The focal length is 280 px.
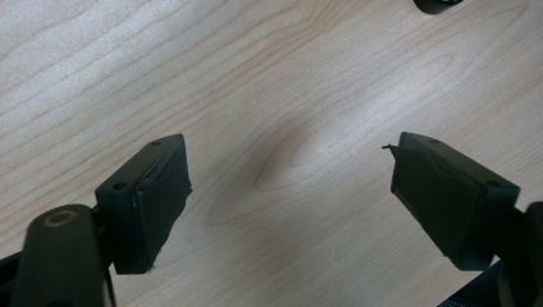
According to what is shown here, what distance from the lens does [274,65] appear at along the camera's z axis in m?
0.135

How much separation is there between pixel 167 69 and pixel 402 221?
0.149m

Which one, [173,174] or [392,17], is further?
[392,17]

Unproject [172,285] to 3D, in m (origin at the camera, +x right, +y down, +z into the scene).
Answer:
(-0.052, 0.069, 0.145)

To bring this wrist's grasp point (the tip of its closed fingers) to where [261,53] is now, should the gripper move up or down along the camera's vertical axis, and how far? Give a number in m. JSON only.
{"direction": "up", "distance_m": 0.044}

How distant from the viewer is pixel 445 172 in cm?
7.8

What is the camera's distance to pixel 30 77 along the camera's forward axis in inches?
4.81

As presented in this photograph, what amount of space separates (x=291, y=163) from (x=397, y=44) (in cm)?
8.2

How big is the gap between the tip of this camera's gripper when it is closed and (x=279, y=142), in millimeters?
33

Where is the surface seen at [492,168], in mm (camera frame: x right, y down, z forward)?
(129, 8, 161)

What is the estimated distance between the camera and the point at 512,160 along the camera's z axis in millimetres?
162

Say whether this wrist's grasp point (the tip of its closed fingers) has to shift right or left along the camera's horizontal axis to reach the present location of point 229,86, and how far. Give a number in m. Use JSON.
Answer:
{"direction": "left", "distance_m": 0.025}

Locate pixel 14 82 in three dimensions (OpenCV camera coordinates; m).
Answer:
(-0.113, -0.032, 0.122)

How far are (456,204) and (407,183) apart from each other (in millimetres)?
24

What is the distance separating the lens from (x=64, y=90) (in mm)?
125

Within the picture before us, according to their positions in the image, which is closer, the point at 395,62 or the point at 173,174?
the point at 173,174

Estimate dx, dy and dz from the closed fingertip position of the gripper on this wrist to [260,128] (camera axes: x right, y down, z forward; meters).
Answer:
(-0.010, -0.008, 0.031)

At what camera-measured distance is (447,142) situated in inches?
6.09

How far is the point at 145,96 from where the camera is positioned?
130mm

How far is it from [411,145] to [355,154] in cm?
5.4

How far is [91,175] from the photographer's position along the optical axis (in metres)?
0.132

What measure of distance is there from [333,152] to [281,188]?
33 mm

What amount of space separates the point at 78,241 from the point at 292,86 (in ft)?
0.352

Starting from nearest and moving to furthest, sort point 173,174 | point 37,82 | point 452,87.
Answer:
point 173,174 < point 37,82 < point 452,87

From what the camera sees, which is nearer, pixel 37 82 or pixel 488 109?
pixel 37 82

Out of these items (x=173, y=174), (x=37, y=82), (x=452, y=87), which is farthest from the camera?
(x=452, y=87)

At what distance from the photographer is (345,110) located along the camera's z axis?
0.143m
